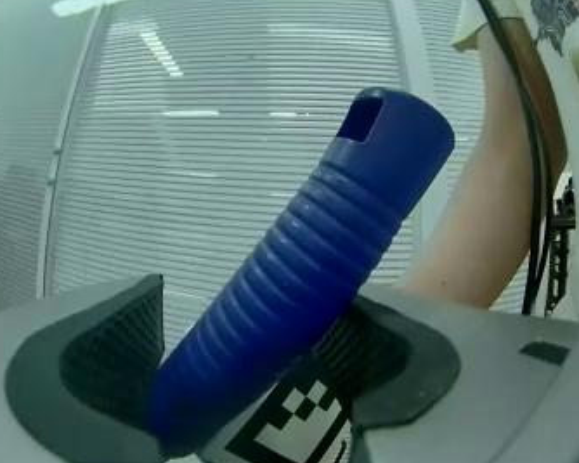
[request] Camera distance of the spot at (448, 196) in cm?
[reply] I'd estimate 75.2 centimetres.
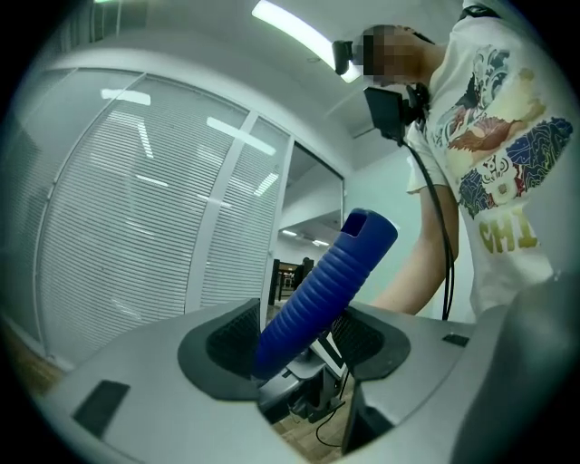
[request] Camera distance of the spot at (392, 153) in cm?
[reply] I'd estimate 128.3 centimetres.
